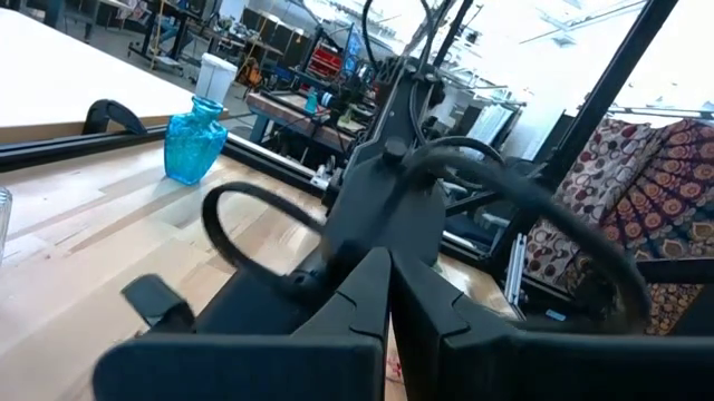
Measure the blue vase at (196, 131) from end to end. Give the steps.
True size ≈ 13.1 cm
Edge pixels: (173, 178), (212, 101)
Size in pixels = √((212 − 173)² + (178 − 101)²) = 86 px
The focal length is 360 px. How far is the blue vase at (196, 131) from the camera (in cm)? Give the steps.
Depth = focal length × true size / size in pixels = 360 × 13.1 / 86 = 54.8 cm
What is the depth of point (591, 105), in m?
0.690
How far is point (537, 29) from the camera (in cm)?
443.9
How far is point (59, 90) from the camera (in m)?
0.670
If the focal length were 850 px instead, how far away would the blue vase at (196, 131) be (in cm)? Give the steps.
Depth = focal length × true size / size in pixels = 850 × 13.1 / 86 = 129.5 cm
